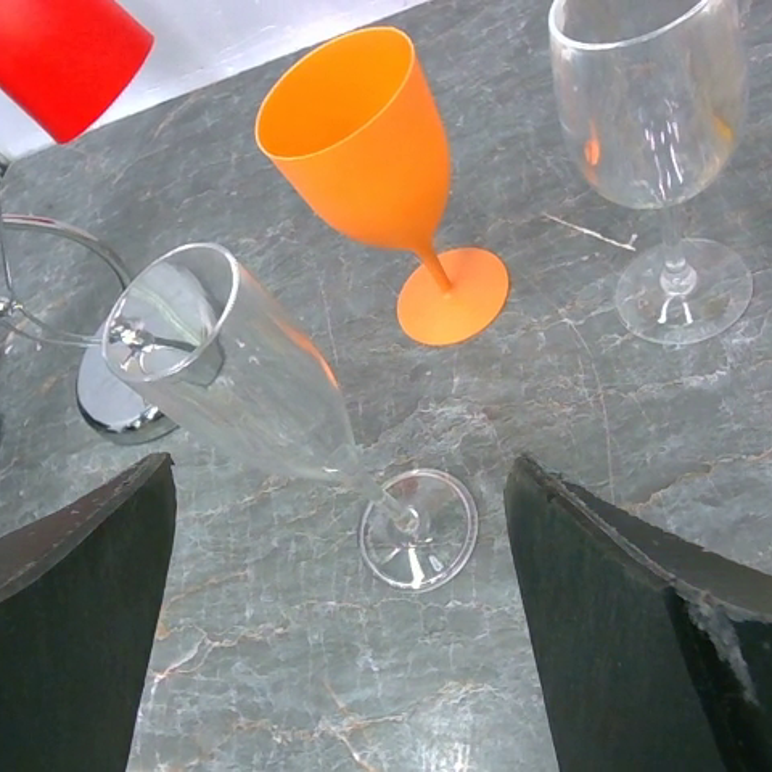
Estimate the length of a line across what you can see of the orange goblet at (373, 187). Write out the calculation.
True size ≈ 18.2 cm
Endpoints: (317, 49), (439, 345)
Size in pixels = √((439 - 317)² + (345 - 49)²) = 320 px
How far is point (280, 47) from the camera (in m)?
0.719
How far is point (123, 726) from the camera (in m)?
0.115
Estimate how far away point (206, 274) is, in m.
0.234
